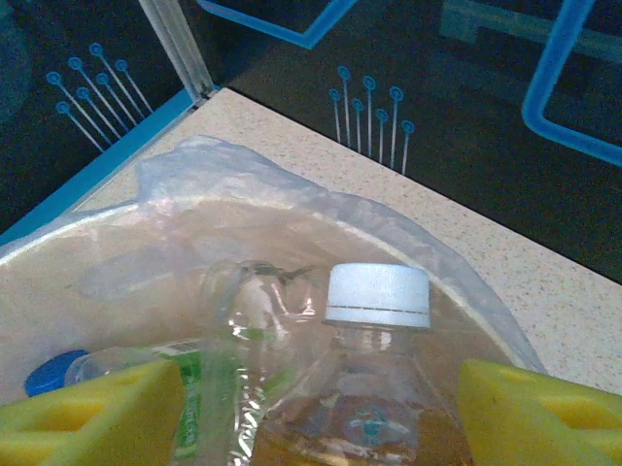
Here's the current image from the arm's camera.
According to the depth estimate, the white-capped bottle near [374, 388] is 111 millimeters from the camera.
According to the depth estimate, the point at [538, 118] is 329 millimeters from the camera.
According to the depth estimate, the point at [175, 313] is 201 millimeters from the camera.
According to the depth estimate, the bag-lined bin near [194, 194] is 153 millimeters from the camera.
